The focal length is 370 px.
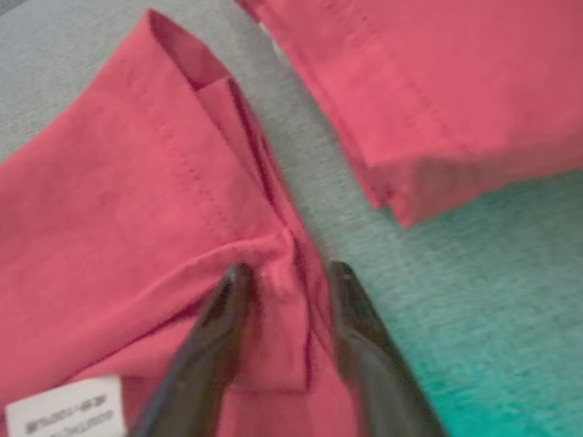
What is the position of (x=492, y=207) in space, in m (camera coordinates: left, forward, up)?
(-0.053, 0.097, 0.003)

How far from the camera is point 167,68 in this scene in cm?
11.5

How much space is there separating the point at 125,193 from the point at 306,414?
0.083 m

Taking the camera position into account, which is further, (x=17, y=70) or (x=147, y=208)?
(x=17, y=70)

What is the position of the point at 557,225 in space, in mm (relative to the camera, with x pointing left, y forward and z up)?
(-67, 92, -2)

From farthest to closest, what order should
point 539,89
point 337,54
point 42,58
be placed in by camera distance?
point 42,58, point 337,54, point 539,89

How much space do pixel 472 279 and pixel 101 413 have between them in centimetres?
9.4

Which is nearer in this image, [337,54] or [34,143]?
[337,54]

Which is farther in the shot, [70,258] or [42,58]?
[42,58]

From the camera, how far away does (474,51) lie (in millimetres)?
79

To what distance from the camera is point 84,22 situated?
0.188m

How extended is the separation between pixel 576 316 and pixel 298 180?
0.078 m

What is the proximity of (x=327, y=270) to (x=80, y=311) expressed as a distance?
0.241 ft

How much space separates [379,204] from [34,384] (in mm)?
110

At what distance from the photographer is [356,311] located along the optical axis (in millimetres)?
87

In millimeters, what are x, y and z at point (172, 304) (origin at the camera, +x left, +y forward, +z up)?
(33, 101, -24)

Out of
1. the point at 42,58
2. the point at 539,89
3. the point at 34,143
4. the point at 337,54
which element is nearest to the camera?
the point at 539,89

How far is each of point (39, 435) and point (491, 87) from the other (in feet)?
0.394

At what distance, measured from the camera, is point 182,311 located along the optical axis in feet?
0.337

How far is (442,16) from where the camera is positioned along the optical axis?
8.5 cm

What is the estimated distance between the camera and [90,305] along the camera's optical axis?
10.6 centimetres

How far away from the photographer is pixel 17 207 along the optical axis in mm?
114

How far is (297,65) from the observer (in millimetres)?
104
